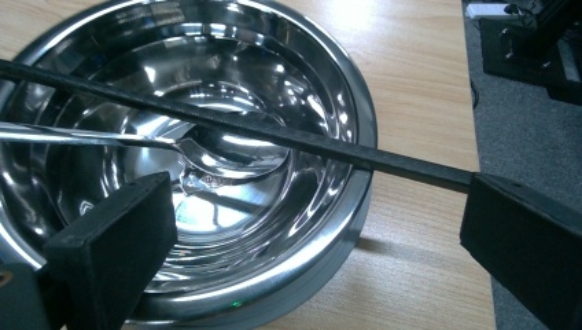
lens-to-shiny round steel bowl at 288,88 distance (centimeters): 14.4
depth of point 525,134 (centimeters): 98.3
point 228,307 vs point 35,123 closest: point 228,307
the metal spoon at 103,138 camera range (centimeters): 11.4
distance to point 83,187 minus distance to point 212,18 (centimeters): -2.5
